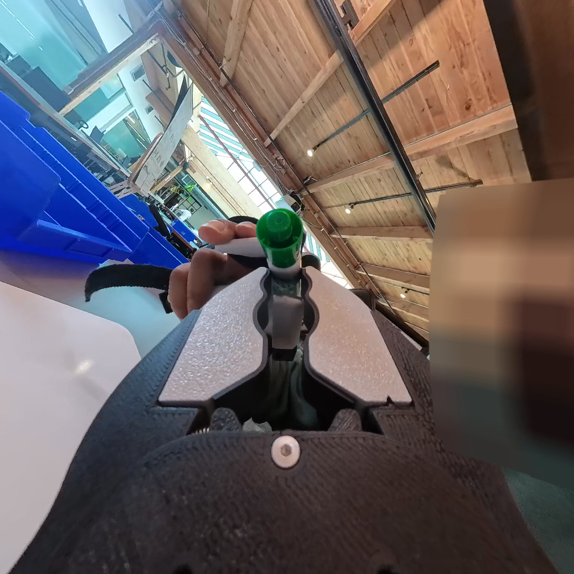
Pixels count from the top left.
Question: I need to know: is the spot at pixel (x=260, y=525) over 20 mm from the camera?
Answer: Yep

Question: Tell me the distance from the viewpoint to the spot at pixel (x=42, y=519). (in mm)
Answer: About 122 mm

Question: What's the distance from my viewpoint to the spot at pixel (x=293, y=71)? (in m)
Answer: About 3.380 m

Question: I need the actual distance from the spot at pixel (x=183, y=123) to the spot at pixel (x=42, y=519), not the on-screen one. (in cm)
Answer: About 130.9 cm

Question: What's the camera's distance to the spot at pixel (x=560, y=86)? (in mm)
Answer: About 1173 mm

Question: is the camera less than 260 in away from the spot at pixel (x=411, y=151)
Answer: Yep

